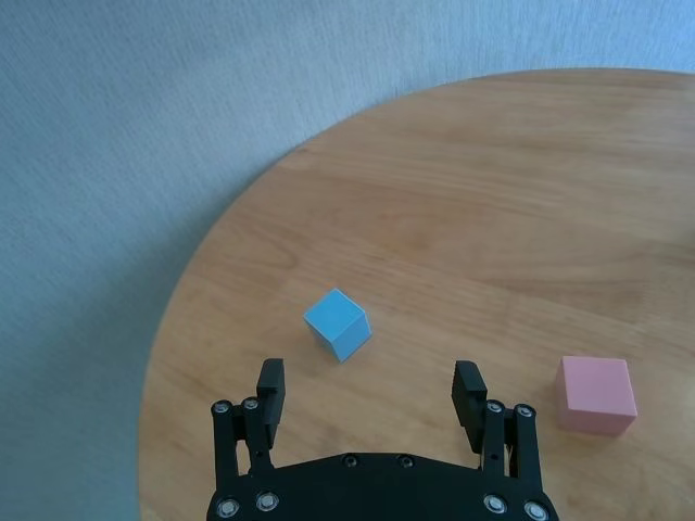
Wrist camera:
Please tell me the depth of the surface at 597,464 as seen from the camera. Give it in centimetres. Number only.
21.9
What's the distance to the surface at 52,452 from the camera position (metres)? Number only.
0.546
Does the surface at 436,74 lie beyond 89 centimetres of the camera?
No.
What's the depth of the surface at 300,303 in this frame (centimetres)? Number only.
33.1
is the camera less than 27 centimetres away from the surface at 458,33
No.
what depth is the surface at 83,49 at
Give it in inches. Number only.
12.8
